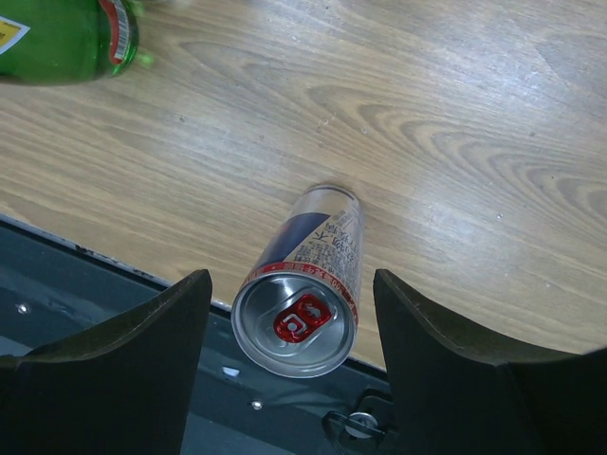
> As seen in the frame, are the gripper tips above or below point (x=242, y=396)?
above
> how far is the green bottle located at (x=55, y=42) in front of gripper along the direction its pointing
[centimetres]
10.9 cm
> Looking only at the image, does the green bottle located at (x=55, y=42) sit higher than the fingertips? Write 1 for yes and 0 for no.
1
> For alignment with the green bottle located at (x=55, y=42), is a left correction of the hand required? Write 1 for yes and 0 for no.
1
